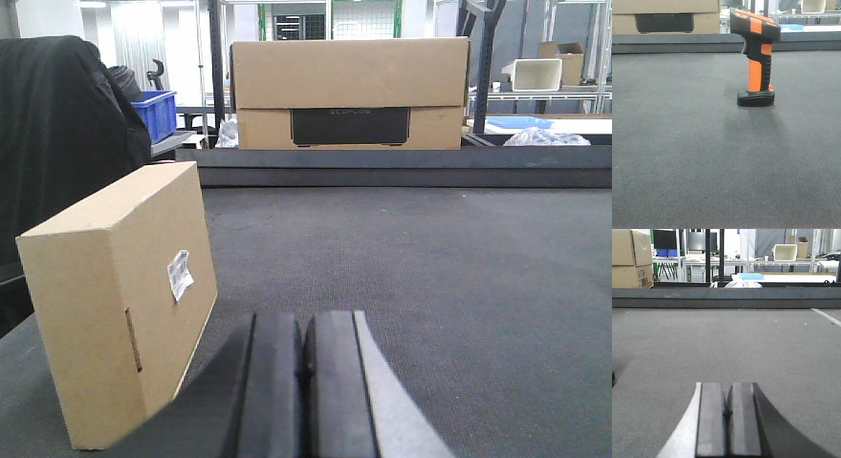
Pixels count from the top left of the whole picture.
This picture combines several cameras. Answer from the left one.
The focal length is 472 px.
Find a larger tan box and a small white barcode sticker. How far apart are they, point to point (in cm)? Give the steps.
Larger tan box: at (348, 71), depth: about 93.2 cm
Small white barcode sticker: at (178, 274), depth: about 38.3 cm
Offset in the image plane: about 37.8 cm
Depth offset = 93.2 - 38.3 = 54.9 cm
Total distance = sqrt(offset in the image plane^2 + depth offset^2) = sqrt(37.8^2 + 54.9^2) = 66.7 cm
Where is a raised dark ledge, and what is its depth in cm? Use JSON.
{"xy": [381, 166], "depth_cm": 95.5}
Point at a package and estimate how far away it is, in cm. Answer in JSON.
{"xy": [119, 315], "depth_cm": 28.4}
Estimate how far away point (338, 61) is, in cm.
92.7
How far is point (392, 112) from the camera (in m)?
0.958
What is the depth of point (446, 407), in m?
0.351
